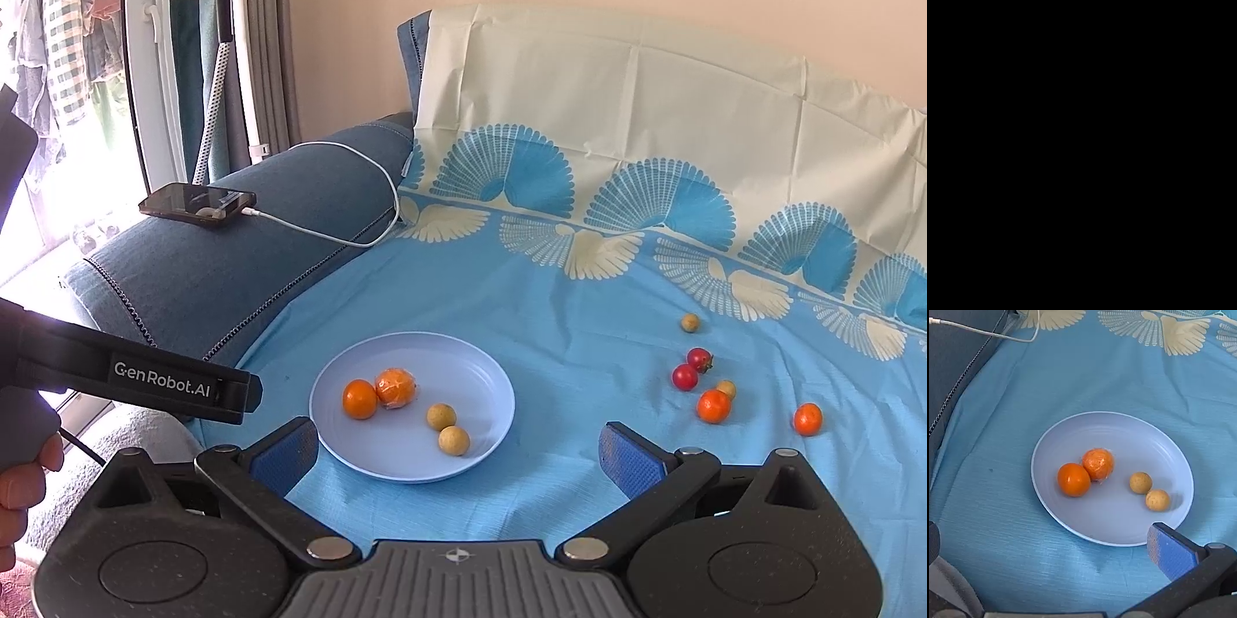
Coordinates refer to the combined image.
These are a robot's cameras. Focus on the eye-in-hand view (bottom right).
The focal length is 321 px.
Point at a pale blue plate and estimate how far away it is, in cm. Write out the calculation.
Pixel: (1158, 441)
Edge pixels: (1031, 459), (1193, 499)
Apparent span = √((1193 − 1031)² + (499 − 459)²) = 167 px
True span ≈ 19.8 cm
Distance = focal length × true span / apparent span = 321 × 19.8 / 167 = 38.1 cm
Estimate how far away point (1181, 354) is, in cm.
58.3
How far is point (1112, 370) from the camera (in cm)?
53.2
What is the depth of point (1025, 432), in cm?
43.2
